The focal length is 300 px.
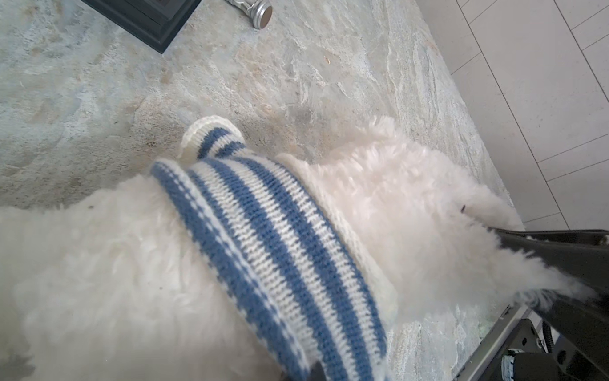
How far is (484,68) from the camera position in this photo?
25.07 inches

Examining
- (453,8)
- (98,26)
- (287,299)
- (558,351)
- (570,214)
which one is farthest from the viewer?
(453,8)

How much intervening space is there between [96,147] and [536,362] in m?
0.51

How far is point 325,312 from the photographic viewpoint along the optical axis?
9.1 cm

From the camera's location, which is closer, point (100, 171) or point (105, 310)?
point (105, 310)

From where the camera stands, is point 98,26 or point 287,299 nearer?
point 287,299

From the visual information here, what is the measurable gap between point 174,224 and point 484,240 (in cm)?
12.7

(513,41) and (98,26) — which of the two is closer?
(98,26)

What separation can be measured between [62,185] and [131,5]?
149 mm

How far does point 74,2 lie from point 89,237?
0.26m

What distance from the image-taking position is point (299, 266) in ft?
0.30

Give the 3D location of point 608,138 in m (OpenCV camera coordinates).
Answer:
(0.518, -0.081, 0.519)

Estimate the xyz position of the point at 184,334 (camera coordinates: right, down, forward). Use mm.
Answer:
(-37, 42, 90)

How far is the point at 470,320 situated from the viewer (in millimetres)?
394

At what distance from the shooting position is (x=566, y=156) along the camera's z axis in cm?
56.4

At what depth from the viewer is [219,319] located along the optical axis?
0.298ft

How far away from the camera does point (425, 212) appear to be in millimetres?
130

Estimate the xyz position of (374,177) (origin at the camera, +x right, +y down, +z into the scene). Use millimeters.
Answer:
(31, -5, 134)

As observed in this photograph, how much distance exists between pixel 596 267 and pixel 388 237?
3.11 inches

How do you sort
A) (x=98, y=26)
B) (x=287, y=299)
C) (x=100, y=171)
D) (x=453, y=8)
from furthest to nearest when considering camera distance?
(x=453, y=8) > (x=98, y=26) > (x=100, y=171) > (x=287, y=299)

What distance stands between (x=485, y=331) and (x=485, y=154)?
326 mm

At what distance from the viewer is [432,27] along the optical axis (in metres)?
0.70

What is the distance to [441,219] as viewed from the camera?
5.17 inches
